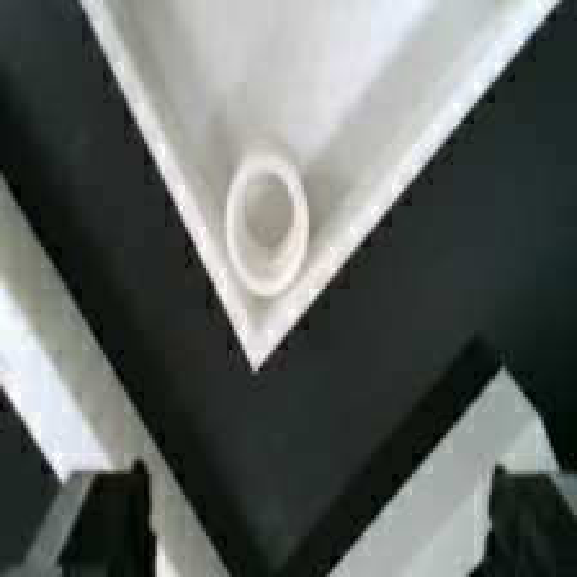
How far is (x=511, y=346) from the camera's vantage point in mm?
198

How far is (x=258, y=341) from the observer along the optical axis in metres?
0.153

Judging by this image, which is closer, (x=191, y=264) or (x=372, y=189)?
(x=372, y=189)

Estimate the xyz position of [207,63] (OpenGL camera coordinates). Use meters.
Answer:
(-0.035, 0.050, -0.165)

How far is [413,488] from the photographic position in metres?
0.199

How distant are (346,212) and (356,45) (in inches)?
1.55

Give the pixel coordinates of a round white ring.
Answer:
(269, 217)

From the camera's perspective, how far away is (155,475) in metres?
0.187

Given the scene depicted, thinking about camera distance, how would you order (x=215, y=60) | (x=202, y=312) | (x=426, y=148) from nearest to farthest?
(x=426, y=148) → (x=215, y=60) → (x=202, y=312)

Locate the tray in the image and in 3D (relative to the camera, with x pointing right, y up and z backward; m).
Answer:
(387, 78), at (0.039, 0.048, -0.169)

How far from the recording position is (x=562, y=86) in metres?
0.181

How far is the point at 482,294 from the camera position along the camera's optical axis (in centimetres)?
19.3

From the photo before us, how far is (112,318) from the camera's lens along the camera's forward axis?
0.621 ft

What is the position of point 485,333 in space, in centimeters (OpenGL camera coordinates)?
(9.3, -1.3, -19.7)

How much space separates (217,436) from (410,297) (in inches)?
3.99

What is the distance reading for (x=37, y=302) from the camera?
0.170 meters

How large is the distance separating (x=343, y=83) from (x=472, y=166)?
0.063 metres

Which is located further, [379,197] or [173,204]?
[173,204]

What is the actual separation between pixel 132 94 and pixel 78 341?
0.245 ft
